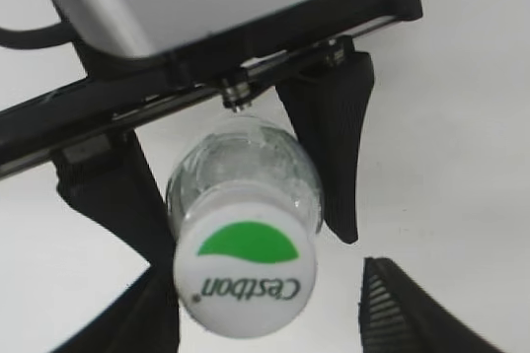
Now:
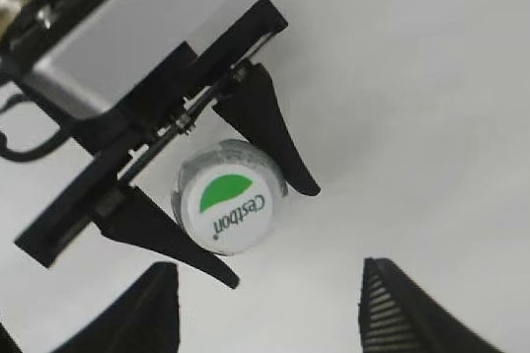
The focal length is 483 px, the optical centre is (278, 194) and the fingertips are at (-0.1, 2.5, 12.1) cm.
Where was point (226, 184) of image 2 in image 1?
[255, 238]
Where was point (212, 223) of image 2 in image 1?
[205, 277]
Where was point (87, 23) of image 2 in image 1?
out of view
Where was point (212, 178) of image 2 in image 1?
[242, 219]
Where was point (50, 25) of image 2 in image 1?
out of view
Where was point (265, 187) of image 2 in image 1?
[310, 270]
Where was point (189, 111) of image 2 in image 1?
[249, 76]
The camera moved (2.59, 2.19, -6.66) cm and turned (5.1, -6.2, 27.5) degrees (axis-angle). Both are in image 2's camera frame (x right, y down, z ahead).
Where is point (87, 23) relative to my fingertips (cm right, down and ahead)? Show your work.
Match in image 1: out of view, so can't triangulate
Depth ≈ 13.1 cm
Right of the camera = (x - centre x) × depth / focal length = (87 - 278) × 13.1 / 483 = -5.2 cm
Down from the camera = (y - centre y) × depth / focal length = (23 - 194) × 13.1 / 483 = -4.6 cm
From the fingertips = (right, down, depth) - fingertips = (-5.2, -4.6, 13.1) - (-0.1, 2.5, 12.1) = (-5.1, -7.1, 1.0) cm
Between the fingers? no
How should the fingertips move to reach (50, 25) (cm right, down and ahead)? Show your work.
Match in image 1: out of view, so can't triangulate
Depth ≈ 13.6 cm
Right of the camera = (x - centre x) × depth / focal length = (50 - 278) × 13.6 / 483 = -6.4 cm
Down from the camera = (y - centre y) × depth / focal length = (25 - 194) × 13.6 / 483 = -4.8 cm
From the fingertips = (right, down, depth) - fingertips = (-6.4, -4.8, 13.6) - (-0.1, 2.5, 12.1) = (-6.3, -7.3, 1.5) cm
Between the fingers? no
